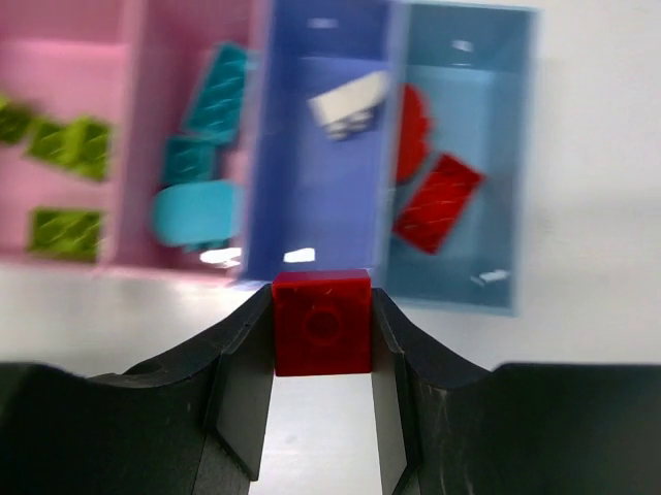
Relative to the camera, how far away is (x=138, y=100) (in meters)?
0.235

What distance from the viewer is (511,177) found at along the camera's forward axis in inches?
8.84

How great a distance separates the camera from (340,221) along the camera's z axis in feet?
0.936

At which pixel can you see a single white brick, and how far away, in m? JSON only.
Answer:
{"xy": [348, 103], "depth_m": 0.256}

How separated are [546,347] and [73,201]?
1.161ft

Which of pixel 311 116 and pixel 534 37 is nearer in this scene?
pixel 534 37

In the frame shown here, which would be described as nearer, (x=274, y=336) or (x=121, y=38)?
(x=274, y=336)

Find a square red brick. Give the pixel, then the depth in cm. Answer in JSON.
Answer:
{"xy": [322, 336], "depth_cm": 12.7}

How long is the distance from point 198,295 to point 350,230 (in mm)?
118

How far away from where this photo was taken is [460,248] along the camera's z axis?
281mm

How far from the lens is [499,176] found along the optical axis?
245 millimetres

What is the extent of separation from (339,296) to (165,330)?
0.691ft

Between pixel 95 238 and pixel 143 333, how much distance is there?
2.93 inches

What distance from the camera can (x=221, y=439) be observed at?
0.075 metres

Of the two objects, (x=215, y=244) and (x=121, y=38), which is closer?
(x=215, y=244)

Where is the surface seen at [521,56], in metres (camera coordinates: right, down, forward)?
(0.101, -0.105, 0.224)

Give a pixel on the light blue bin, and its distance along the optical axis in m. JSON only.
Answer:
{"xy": [485, 93], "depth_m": 0.282}

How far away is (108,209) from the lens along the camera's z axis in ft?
0.732

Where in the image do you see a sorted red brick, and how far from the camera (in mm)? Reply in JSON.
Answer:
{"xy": [439, 201], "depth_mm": 264}

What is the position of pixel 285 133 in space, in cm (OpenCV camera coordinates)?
(-3.8, -7.8, 28.4)

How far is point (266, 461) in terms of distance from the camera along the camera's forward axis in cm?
28.2

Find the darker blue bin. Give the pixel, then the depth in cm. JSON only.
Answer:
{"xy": [310, 197], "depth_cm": 28.7}
